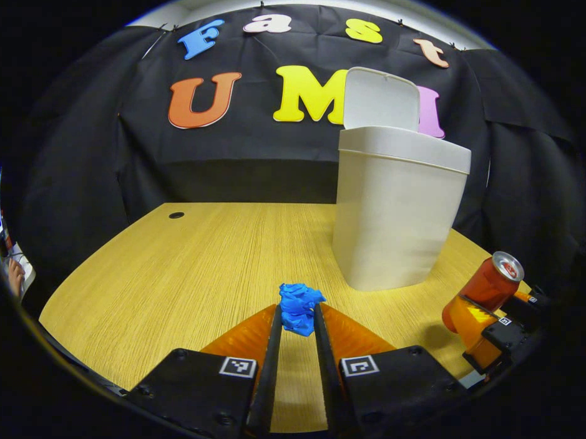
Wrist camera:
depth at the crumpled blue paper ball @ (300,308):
13.5 cm
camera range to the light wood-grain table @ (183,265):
34.2 cm
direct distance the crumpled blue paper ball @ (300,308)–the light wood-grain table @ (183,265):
30.6 cm
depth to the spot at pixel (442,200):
22.3 cm
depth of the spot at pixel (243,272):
34.0 cm
